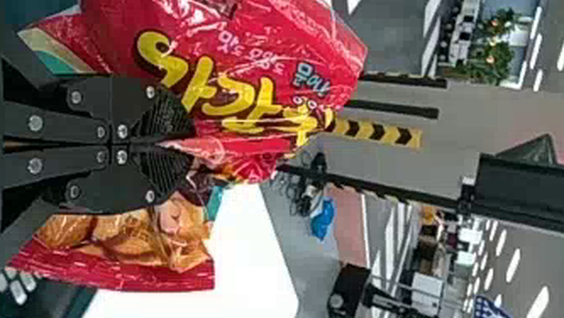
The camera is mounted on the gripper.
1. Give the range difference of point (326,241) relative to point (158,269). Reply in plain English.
11.4 ft.
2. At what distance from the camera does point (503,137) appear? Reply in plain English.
Maybe 7.5 ft.
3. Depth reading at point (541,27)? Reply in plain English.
I'd estimate 28.5 ft.
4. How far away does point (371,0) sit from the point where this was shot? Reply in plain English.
I'd estimate 11.9 ft.
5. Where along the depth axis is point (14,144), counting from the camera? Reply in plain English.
That's 0.5 ft.
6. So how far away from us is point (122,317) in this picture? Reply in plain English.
That's 1.7 ft.
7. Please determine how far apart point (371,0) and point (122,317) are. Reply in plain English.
Approximately 12.5 ft.
